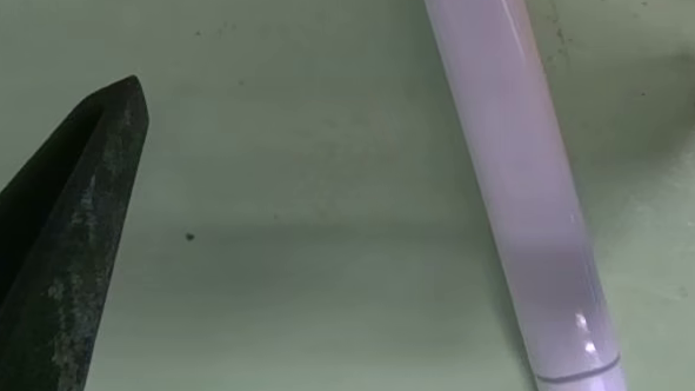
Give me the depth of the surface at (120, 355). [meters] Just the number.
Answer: 0.160
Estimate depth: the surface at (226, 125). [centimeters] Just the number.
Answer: 14.2
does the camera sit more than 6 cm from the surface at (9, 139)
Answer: yep
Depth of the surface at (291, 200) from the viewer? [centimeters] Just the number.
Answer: 14.6
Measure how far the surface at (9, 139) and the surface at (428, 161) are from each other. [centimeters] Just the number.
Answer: 8.0
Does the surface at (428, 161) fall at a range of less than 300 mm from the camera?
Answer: yep
